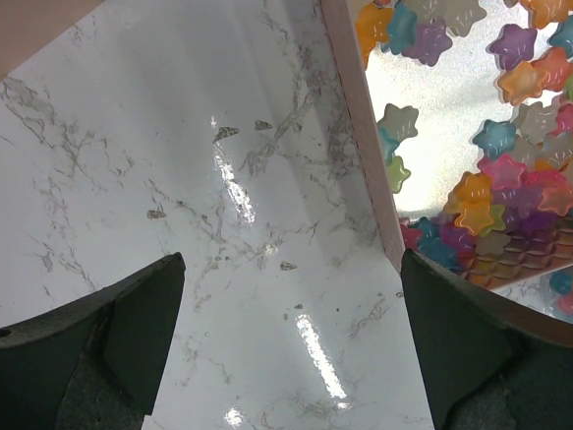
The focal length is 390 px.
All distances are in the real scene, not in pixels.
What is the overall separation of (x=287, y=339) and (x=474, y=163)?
0.17 metres

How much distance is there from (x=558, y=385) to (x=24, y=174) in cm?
24.0

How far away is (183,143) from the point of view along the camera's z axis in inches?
8.13

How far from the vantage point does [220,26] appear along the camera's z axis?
0.18 metres

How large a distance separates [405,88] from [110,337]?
0.18m

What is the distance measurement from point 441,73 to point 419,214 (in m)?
0.08

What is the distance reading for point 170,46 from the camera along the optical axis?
0.19m

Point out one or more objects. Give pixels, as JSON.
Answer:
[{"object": "pink square tray", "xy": [361, 125]}]

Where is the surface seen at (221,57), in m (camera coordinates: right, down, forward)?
(-0.032, -0.077, 0.190)

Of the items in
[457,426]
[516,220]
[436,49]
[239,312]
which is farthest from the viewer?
[239,312]

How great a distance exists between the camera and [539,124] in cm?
20.8

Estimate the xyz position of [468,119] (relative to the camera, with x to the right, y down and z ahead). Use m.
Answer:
(0.101, -0.053, 0.210)

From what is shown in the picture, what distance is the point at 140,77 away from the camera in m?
0.19

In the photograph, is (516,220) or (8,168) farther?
(516,220)

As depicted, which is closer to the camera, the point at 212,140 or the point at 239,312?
the point at 212,140

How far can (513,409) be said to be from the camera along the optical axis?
7.2 centimetres

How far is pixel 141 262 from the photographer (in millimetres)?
236

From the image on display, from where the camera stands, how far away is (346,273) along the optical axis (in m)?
0.25
